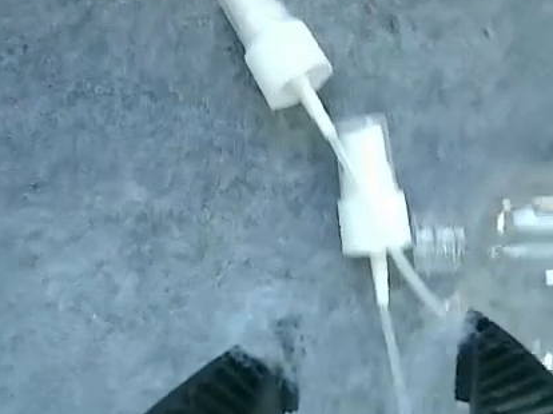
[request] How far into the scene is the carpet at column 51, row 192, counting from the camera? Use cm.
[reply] 21.9
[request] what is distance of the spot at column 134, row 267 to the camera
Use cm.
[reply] 21.7
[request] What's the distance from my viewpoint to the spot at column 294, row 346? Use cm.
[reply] 21.1
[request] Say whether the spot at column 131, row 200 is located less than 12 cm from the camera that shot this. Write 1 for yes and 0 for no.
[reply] 0
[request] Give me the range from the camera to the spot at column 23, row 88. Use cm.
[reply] 21.7
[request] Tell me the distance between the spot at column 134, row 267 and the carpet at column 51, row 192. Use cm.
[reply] 3.9
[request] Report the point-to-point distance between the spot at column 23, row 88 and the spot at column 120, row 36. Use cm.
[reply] 3.9
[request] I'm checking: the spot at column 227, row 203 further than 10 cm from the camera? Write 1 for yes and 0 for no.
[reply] 1
